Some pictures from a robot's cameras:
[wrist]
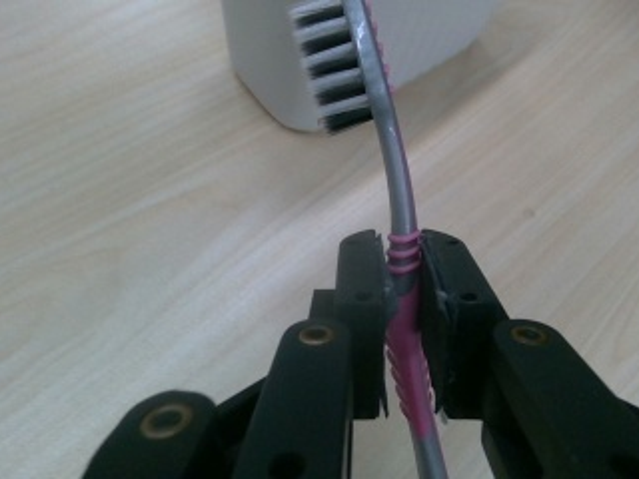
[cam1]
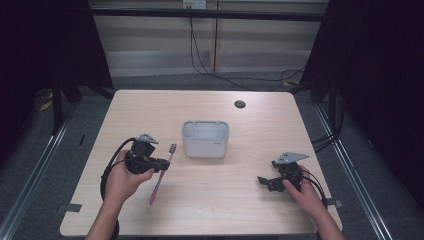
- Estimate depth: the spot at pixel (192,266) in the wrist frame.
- The camera is 19.2 centimeters from the spot at pixel (192,266) in the wrist frame.
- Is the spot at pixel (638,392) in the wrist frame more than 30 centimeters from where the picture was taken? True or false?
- false
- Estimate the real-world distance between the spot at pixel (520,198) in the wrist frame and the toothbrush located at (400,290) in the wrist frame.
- It comes to 16.1 centimeters.
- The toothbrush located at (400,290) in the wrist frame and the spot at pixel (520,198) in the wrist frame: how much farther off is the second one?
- The spot at pixel (520,198) in the wrist frame is farther by 12.9 centimeters.
